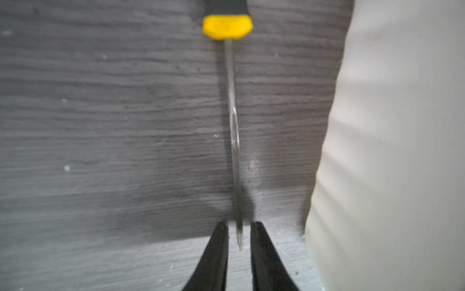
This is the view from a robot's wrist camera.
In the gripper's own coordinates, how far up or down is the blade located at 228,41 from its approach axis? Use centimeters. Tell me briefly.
That's 9.1 centimetres up, gripper frame.
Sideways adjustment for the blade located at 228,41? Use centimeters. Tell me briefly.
It comes to 0.3 centimetres left.
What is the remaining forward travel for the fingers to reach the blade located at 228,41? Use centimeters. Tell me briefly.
I'd say 0.7 centimetres.
